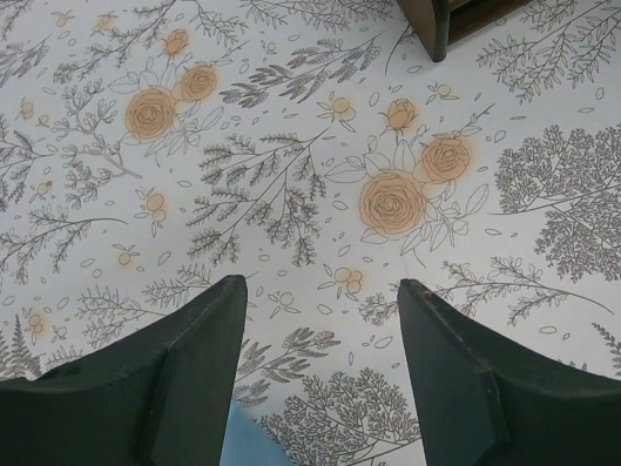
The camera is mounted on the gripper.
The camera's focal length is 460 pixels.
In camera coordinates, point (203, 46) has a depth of 0.326m.
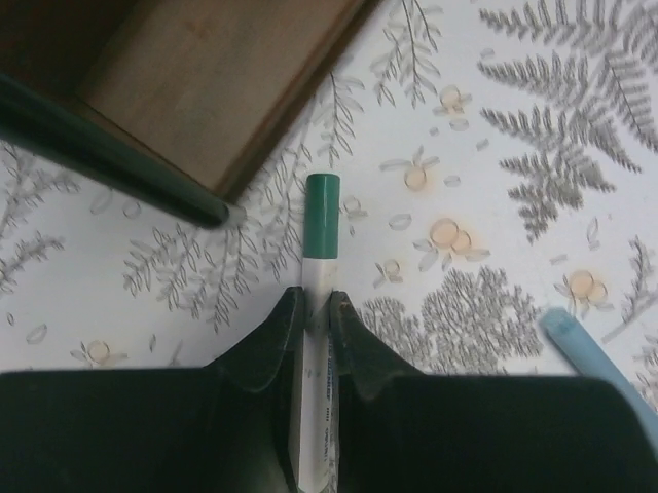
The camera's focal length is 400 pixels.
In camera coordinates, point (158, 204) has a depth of 0.087m.
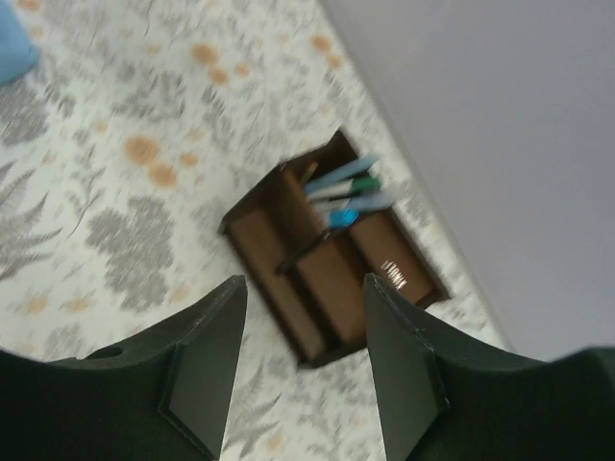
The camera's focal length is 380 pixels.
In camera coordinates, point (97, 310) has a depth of 0.371m.
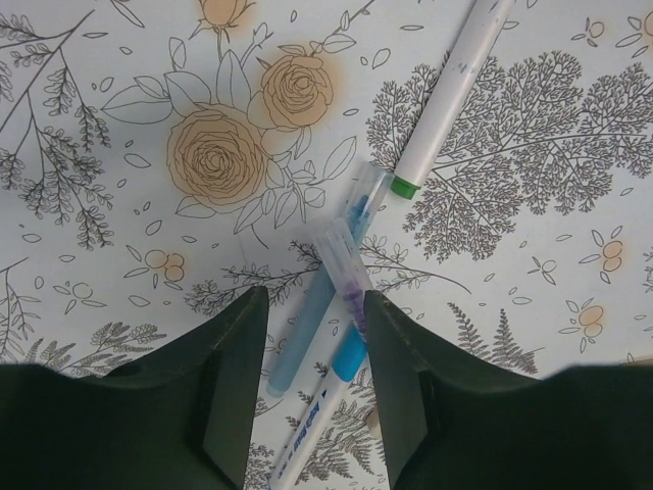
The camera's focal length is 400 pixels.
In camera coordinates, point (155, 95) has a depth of 0.148m.
